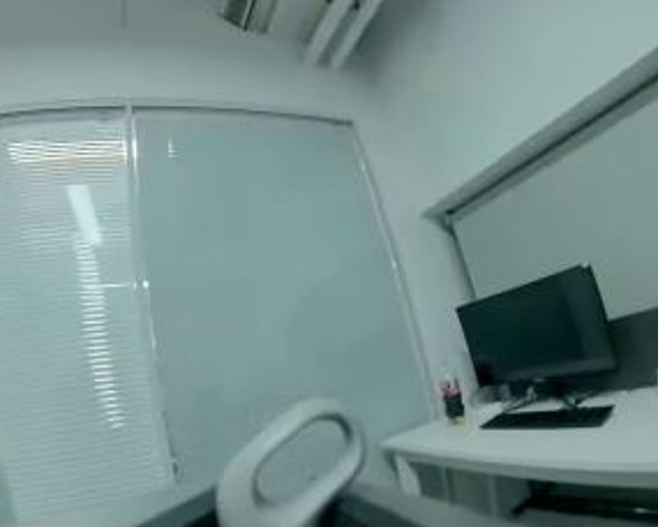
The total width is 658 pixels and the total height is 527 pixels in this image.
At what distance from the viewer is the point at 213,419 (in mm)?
1065

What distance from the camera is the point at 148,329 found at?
3.512ft

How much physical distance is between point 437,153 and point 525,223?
0.55 m

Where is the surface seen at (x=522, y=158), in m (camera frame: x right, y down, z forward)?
(0.861, -0.478, 1.472)

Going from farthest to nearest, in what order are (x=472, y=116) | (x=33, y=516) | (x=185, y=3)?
(x=185, y=3), (x=472, y=116), (x=33, y=516)

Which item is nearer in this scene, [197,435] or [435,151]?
[197,435]

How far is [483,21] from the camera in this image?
143.8cm

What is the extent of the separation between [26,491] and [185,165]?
4.394 feet

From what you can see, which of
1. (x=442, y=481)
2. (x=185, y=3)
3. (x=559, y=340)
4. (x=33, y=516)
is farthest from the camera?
(x=185, y=3)

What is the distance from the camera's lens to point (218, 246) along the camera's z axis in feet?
4.30

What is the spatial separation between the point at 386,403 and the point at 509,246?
3.062ft

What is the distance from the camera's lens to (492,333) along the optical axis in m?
1.36

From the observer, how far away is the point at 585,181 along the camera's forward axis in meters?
1.28

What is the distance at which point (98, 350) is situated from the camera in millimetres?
963

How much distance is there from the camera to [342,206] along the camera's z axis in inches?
66.03

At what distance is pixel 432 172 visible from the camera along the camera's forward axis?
1801mm

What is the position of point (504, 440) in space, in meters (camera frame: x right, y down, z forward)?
(0.555, 0.524, 0.944)

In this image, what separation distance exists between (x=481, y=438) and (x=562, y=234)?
91.7 cm

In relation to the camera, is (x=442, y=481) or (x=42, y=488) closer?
(x=42, y=488)

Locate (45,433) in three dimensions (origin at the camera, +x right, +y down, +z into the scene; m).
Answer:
(-0.875, 0.507, 0.785)

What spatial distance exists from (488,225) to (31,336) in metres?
1.98

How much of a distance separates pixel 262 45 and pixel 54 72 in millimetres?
1110

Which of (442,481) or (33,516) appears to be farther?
(442,481)
